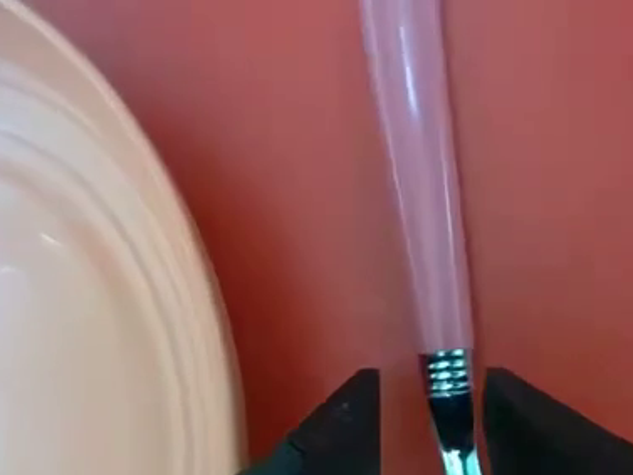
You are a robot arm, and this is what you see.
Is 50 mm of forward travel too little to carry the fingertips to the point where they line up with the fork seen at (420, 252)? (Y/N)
N.
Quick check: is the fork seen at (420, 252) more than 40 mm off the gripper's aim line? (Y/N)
N.
